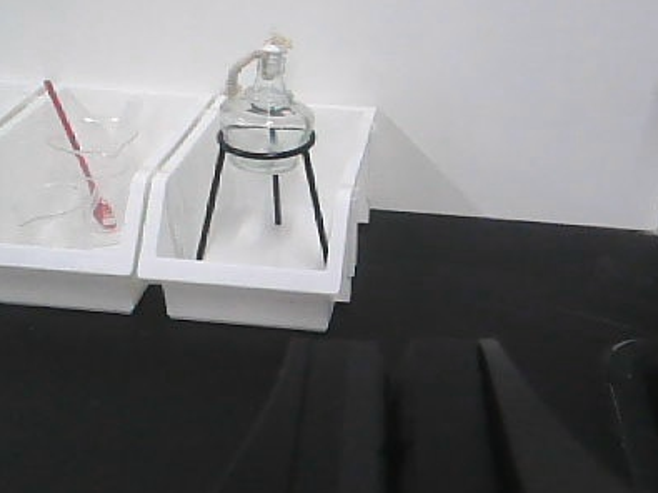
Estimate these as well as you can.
1. Depth reading at the point at <608, 265>? Reply in plain English.
75.5 cm from the camera.
2. Looking at this photo, what's the depth of the point at <174, 335>? Reply in plain English.
Maybe 66.9 cm.
3. Estimate how far from the lens the point at <468, 184> is. Reply in plain English.
It's roughly 82.3 cm from the lens.
4. Give me the range from the camera to the point at <245, 312>. Reply in plain English.
I'd estimate 66.7 cm.
5. Less than 40 cm from the camera: is that where the point at <110, 230> is?
No.
6. Could you check if the point at <152, 325> is closer to the camera than 100 cm?
Yes.
7. What's the range from the camera to the point at <189, 472>? Reply in plain English.
54.8 cm or so.
